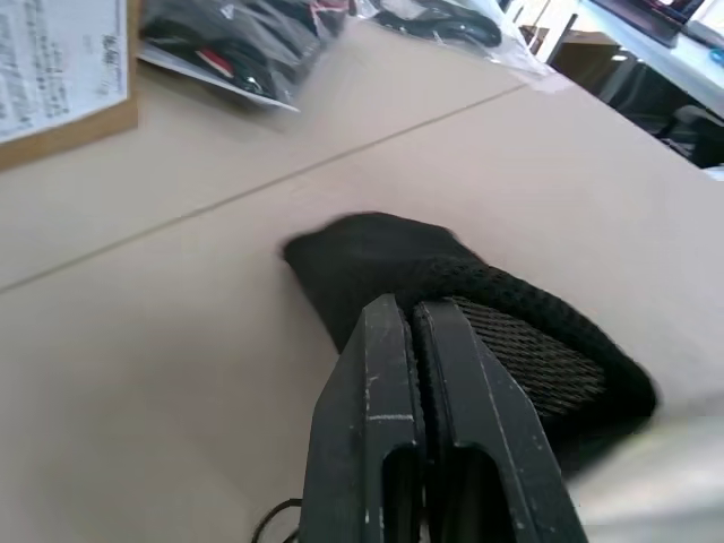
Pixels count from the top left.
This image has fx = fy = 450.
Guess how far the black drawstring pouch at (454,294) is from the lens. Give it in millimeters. 93 mm
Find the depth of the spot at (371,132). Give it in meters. 0.320 m
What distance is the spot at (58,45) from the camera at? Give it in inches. 7.2 in
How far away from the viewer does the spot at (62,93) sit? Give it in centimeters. 19.9 cm
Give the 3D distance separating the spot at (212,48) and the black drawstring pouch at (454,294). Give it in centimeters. 23.7 cm
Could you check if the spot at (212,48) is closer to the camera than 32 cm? Yes
